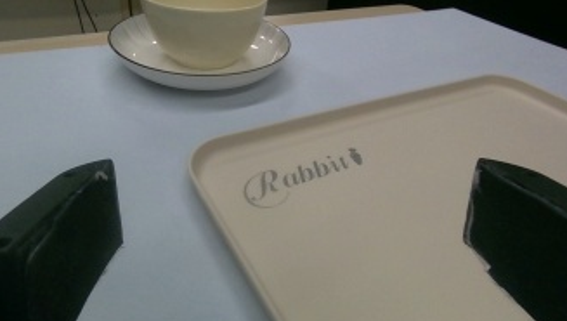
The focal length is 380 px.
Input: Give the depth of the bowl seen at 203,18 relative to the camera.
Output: Around 30.9 centimeters.
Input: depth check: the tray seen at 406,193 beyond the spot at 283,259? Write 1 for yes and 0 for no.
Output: 1
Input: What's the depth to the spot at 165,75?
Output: About 30.9 centimeters from the camera.
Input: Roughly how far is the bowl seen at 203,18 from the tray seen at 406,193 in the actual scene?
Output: Approximately 21.2 centimeters.
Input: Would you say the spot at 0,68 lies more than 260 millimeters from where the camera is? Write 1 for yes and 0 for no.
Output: 1
